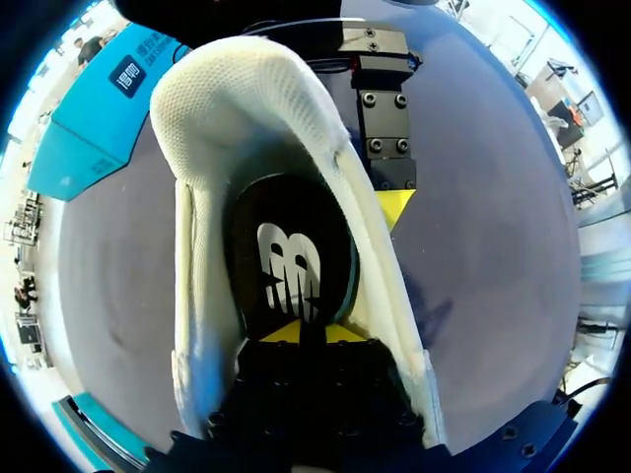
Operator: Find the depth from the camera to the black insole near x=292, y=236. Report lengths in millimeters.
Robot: 96 millimeters
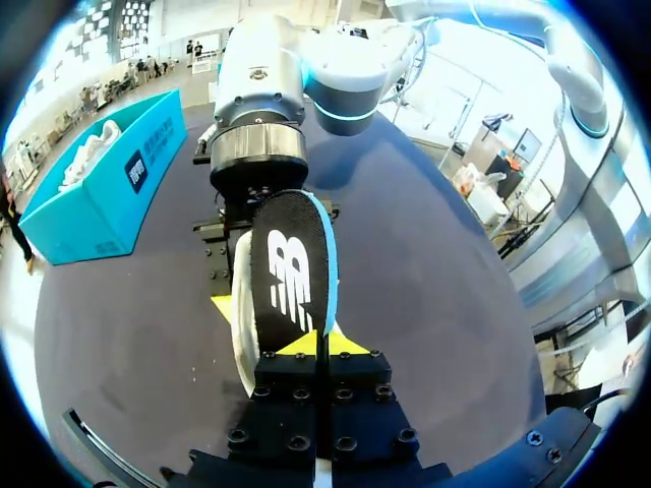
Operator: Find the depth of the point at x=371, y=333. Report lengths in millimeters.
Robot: 224 millimeters
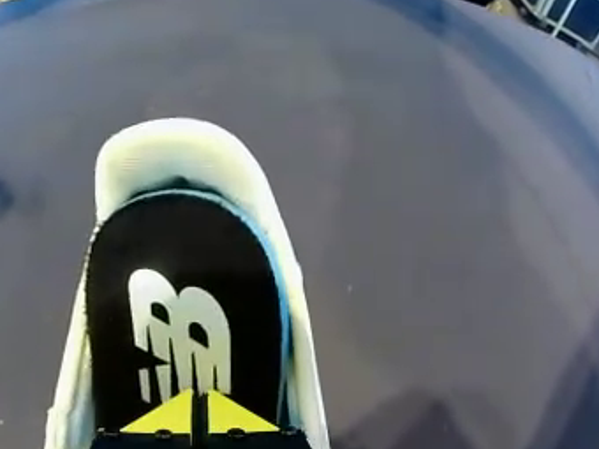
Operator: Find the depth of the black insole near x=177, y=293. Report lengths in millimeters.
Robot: 90 millimeters
